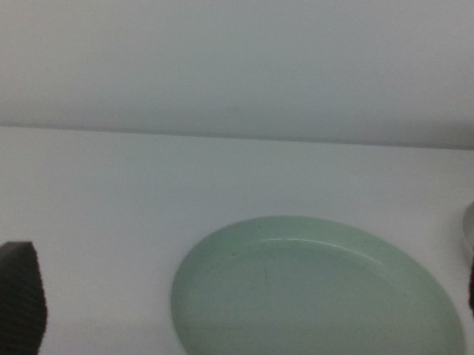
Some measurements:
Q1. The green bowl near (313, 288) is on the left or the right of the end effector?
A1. right

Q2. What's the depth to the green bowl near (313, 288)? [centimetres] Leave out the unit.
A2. 38.2

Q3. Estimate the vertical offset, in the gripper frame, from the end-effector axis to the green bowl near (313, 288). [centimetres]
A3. down by 16.8

